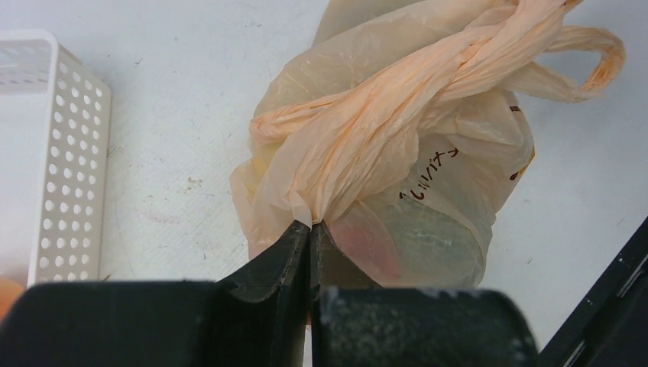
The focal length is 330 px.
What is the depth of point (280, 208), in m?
0.14
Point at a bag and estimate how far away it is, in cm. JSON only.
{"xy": [392, 139], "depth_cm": 14.3}
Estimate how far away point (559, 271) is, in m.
0.31
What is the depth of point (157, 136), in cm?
34.4
